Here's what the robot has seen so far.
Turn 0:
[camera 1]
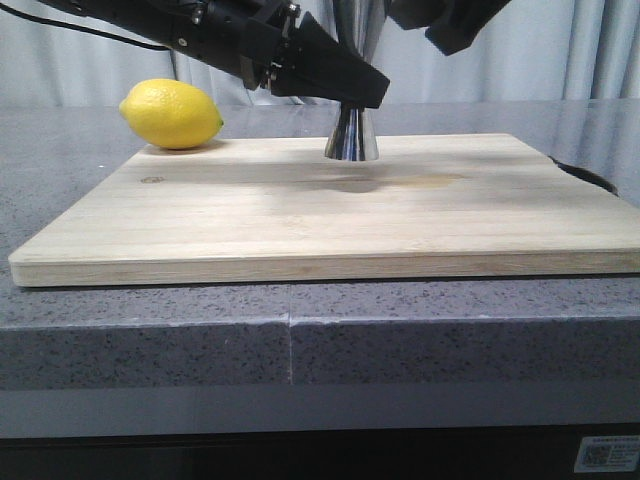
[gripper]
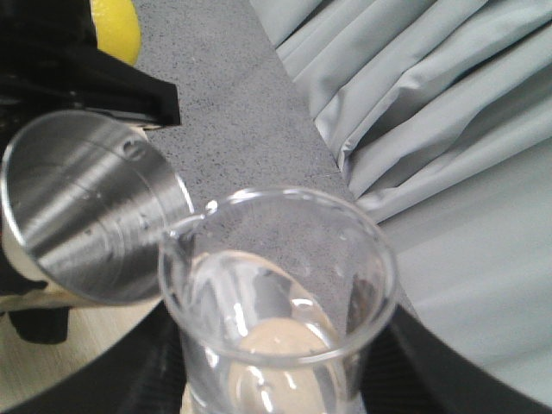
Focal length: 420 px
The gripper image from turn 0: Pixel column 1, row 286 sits 9 centimeters from the camera.
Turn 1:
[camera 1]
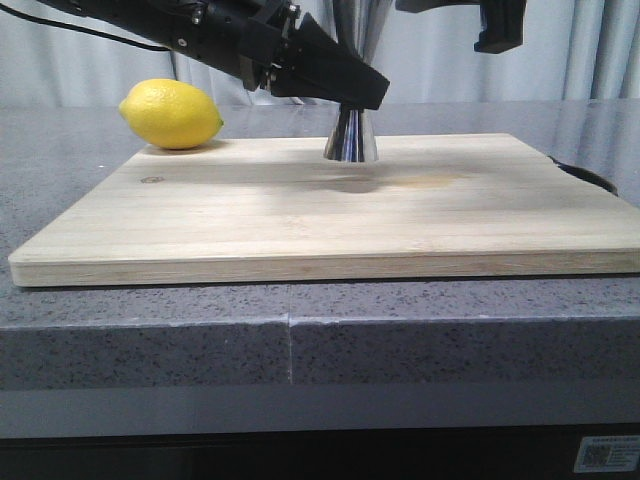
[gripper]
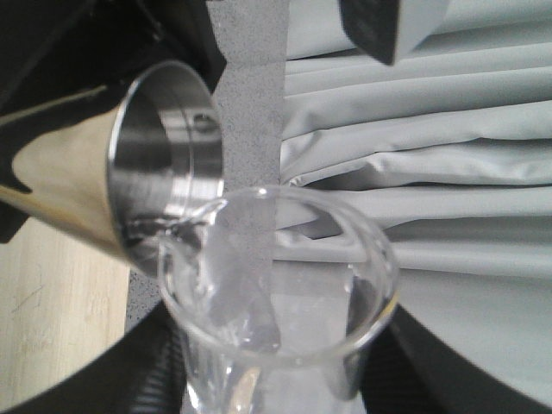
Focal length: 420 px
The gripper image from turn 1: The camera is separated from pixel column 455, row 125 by 50 centimeters.
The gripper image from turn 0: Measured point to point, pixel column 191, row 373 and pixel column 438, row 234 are 51 centimeters apart.
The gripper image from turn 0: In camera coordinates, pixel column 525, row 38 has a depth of 44 centimeters.
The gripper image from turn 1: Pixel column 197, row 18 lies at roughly 13 centimeters from the camera.
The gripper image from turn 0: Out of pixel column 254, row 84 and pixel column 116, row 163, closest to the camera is pixel column 116, row 163.
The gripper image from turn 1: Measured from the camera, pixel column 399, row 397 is 8 centimeters away.
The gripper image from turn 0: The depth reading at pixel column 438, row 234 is 56 centimeters.
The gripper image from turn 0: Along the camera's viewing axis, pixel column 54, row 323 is 12 centimeters out.
